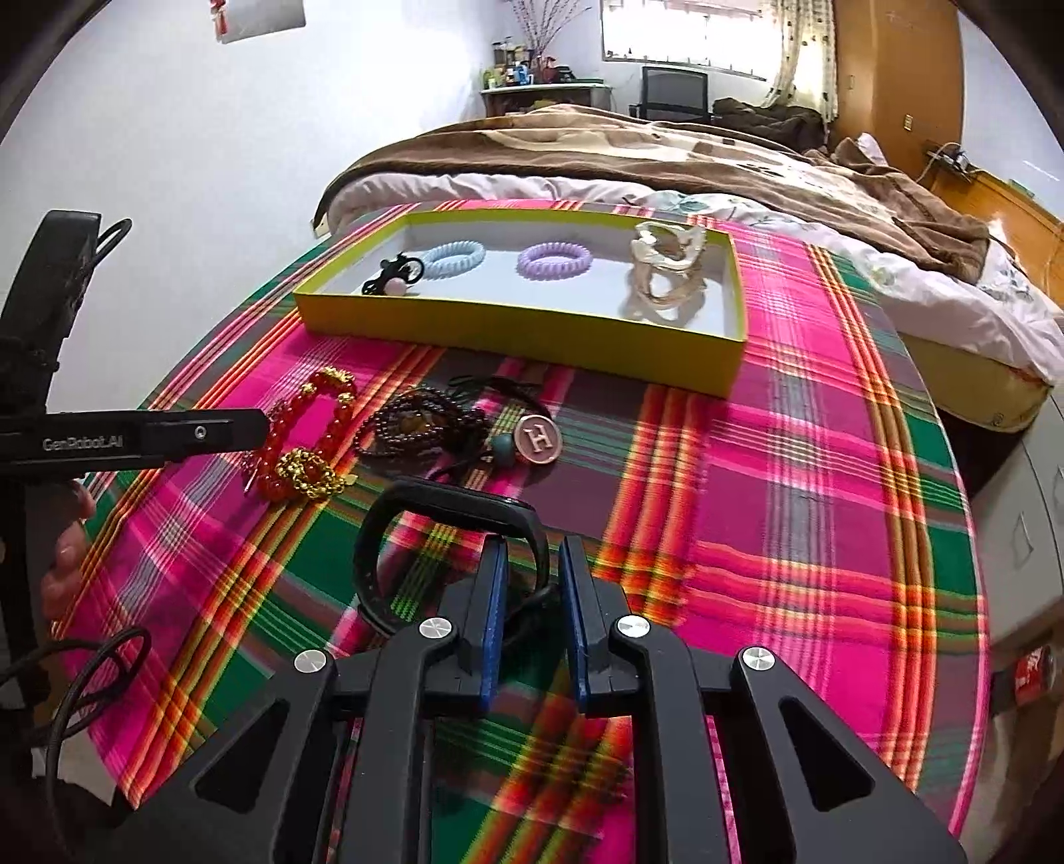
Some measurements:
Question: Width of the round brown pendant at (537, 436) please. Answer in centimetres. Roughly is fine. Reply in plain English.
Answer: The width of the round brown pendant at (537, 436) is 2 centimetres.

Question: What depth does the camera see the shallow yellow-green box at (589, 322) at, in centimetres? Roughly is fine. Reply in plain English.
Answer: The range from the camera to the shallow yellow-green box at (589, 322) is 18 centimetres.

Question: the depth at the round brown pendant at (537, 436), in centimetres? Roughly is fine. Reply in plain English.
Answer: Seen from the camera, the round brown pendant at (537, 436) lies at a depth of 16 centimetres.

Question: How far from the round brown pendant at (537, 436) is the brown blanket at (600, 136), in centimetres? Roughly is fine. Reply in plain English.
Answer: Going straight from the brown blanket at (600, 136) to the round brown pendant at (537, 436) covers 109 centimetres.

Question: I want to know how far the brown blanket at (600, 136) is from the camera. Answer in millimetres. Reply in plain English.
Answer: Along the camera's viewing axis, the brown blanket at (600, 136) is 855 millimetres out.

